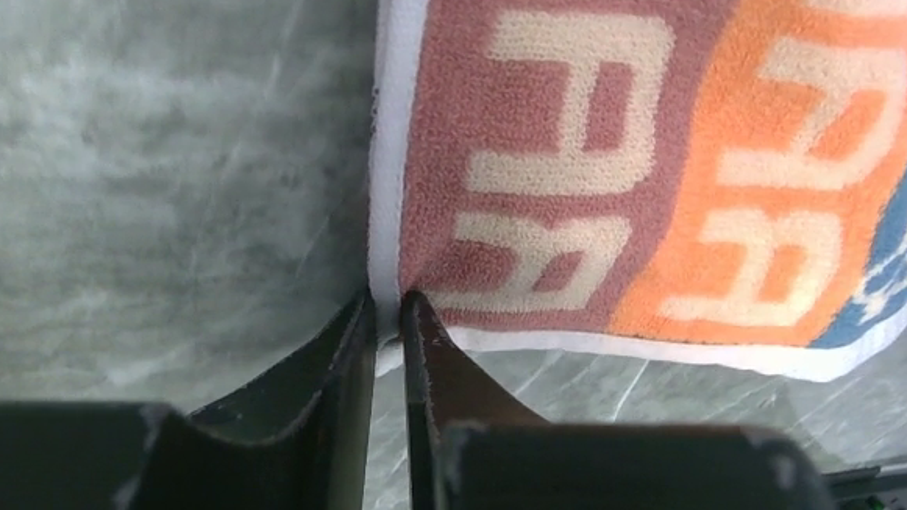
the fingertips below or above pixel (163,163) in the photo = Below.
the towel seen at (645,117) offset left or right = Right: 53 mm.
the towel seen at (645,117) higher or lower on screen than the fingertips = Higher.
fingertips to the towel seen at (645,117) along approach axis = 15 mm.
